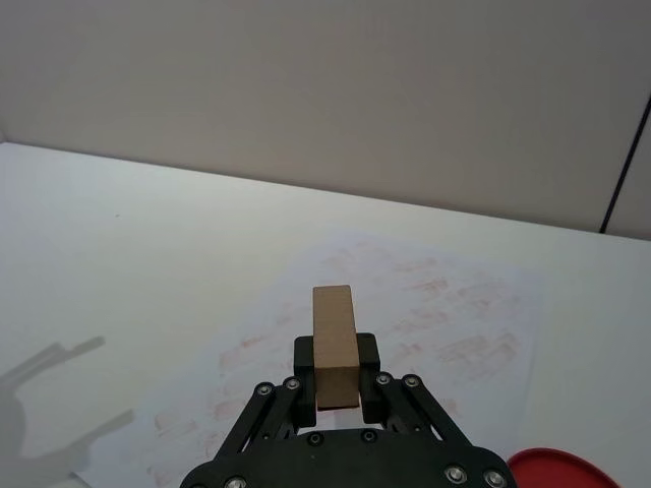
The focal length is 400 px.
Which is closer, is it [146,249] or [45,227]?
[146,249]

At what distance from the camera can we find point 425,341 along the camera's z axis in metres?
0.284

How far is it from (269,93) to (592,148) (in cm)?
33.5

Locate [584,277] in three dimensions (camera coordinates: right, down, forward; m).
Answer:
(0.220, 0.028, 0.336)

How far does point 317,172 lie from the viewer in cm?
49.1

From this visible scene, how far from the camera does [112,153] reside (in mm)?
624

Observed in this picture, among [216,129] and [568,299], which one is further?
[216,129]

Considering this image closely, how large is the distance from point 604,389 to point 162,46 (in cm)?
55.4

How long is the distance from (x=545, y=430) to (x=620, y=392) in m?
0.060

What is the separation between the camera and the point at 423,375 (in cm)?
26.0

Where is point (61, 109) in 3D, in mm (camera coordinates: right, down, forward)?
(-410, -211, 620)

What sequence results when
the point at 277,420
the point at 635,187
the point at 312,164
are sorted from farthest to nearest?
the point at 312,164, the point at 635,187, the point at 277,420

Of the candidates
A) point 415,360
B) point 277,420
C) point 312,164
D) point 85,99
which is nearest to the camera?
point 277,420

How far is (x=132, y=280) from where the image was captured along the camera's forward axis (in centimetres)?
36.4

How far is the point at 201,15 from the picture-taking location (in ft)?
1.461

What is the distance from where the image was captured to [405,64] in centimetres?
38.7

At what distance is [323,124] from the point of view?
1.494ft

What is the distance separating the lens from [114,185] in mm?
541

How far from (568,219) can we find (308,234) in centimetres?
26.2

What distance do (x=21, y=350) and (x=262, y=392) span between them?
0.257m

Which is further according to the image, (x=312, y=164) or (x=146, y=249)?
(x=312, y=164)

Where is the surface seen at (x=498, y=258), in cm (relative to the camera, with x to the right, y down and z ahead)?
(15.9, 1.3, 36.3)

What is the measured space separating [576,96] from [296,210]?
0.948 ft
